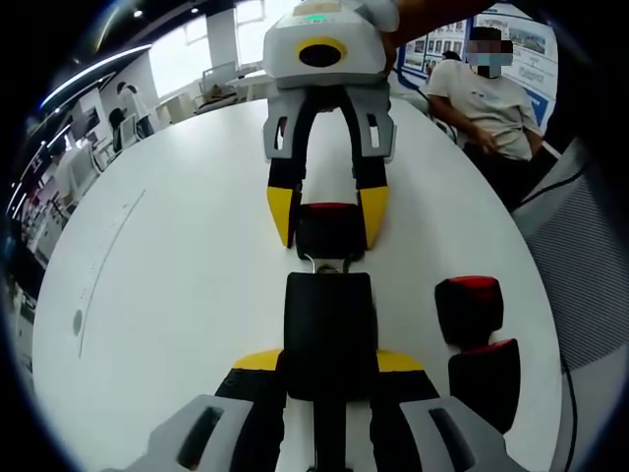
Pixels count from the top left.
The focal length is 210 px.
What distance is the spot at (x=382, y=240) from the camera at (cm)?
17.9 centimeters
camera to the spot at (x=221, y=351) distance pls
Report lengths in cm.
12.6 centimeters
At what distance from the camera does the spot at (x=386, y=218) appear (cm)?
19.4 centimeters
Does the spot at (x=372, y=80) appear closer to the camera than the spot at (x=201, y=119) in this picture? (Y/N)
Y
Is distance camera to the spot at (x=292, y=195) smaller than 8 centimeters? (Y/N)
N
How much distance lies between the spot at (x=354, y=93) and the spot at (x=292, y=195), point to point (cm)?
9.5 centimeters
